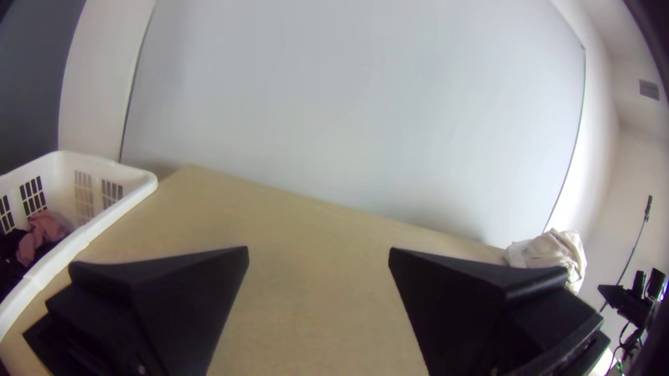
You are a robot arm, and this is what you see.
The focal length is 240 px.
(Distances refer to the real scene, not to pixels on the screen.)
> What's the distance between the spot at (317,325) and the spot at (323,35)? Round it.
roughly 64 cm
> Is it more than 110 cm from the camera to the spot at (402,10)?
nope
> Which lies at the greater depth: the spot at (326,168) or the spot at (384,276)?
the spot at (326,168)
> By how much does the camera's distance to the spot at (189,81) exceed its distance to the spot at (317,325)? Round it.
roughly 34 cm
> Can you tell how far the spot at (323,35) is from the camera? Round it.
roughly 54 cm
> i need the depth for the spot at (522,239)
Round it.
roughly 82 cm
